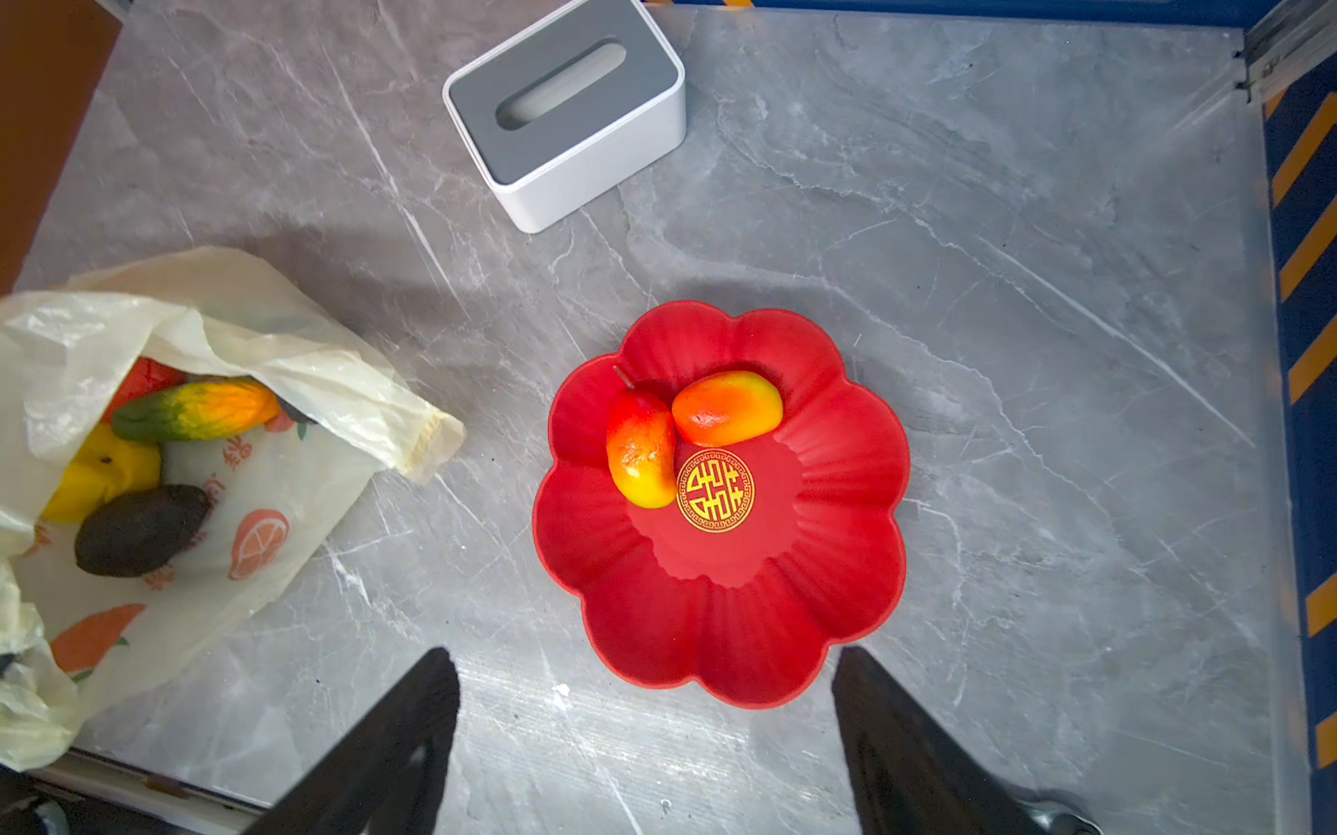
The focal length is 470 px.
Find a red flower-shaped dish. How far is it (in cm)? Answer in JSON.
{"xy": [724, 636], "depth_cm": 32.1}
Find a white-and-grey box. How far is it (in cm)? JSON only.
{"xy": [565, 108], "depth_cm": 37.7}
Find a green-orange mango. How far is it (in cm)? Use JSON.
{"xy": [196, 409], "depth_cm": 37.8}
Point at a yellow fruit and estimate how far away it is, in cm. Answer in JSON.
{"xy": [102, 469], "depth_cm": 37.7}
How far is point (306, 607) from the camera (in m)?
0.383
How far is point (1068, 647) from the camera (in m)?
0.322
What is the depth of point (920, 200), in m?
0.395
